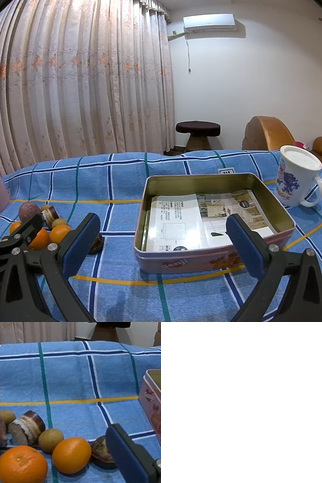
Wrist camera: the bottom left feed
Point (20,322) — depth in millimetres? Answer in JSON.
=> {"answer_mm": 1290}
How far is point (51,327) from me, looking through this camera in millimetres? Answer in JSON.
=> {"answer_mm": 1892}
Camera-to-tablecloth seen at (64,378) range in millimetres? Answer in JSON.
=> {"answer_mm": 277}
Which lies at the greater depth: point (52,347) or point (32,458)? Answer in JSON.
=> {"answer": "point (52,347)"}
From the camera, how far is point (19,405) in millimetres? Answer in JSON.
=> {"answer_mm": 250}
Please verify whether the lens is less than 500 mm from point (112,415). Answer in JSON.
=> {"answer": true}
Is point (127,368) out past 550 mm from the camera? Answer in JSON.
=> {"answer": false}
